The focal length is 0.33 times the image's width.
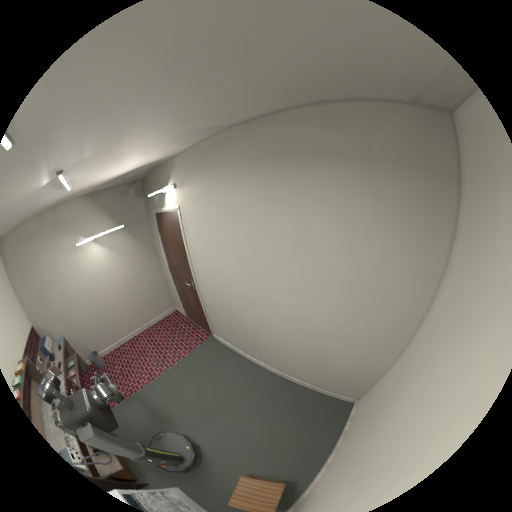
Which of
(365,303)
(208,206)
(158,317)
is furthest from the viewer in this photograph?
(158,317)

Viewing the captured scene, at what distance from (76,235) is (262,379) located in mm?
3274

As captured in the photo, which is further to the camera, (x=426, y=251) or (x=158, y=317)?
(x=158, y=317)

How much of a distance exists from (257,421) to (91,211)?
3.475m

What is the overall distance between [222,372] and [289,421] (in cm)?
108.8

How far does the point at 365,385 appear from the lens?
103.0cm

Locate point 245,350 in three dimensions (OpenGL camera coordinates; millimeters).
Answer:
(-140, -1263, -2010)

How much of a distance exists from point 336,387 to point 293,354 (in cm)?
67.3

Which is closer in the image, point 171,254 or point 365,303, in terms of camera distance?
point 365,303

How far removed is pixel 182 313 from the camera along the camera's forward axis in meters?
3.008

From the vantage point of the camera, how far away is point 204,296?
2055mm

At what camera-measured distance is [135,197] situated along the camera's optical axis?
213.5cm

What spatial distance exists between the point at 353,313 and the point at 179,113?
1553 millimetres

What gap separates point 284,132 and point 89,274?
3016 millimetres

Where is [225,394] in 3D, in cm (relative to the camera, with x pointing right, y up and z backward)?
(-37.2, -168.8, -154.6)

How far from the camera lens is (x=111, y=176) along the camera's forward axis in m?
1.278

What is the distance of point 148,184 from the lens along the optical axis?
2018 millimetres

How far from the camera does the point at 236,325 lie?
185.2cm

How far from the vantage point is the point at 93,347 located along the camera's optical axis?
1636mm

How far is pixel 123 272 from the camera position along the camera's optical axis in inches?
85.56

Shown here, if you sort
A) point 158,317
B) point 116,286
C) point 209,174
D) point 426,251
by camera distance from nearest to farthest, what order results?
point 426,251 < point 209,174 < point 116,286 < point 158,317

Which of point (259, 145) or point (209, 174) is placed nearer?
point (259, 145)

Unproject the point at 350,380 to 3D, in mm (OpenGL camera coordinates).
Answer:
(904, -1191, -1122)
